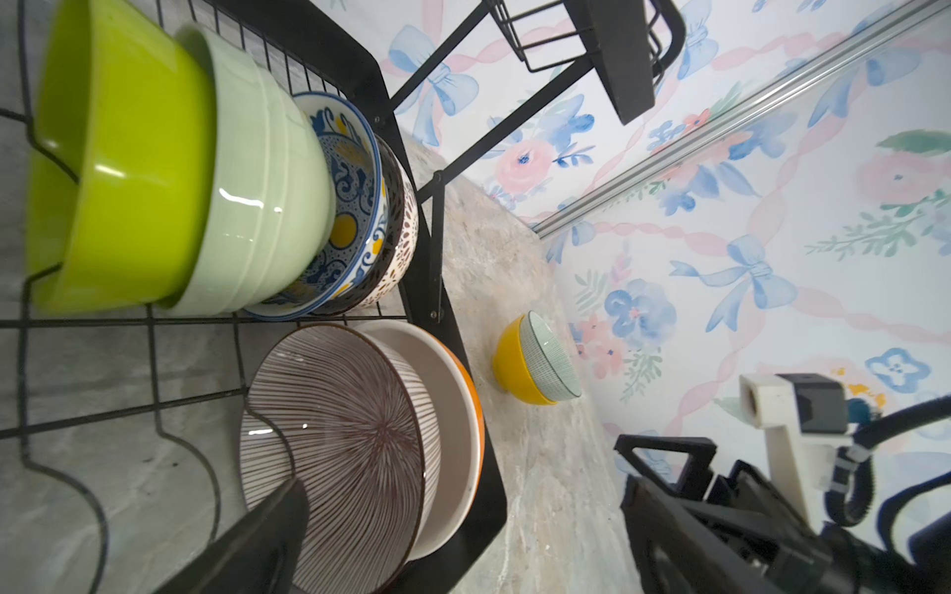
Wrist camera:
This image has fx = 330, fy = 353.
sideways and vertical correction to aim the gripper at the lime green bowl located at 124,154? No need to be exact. left by 10 cm and up by 8 cm
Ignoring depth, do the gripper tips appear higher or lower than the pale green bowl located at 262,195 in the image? lower
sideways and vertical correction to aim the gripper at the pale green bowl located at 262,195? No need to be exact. left by 7 cm and up by 7 cm
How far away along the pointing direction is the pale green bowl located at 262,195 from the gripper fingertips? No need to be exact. 6 cm
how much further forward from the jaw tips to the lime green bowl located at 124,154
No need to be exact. 4 cm
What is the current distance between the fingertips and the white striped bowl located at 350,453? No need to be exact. 11 cm
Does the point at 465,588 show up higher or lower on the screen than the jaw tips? lower
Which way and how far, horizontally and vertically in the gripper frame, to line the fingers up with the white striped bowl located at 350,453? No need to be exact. left by 6 cm and down by 6 cm
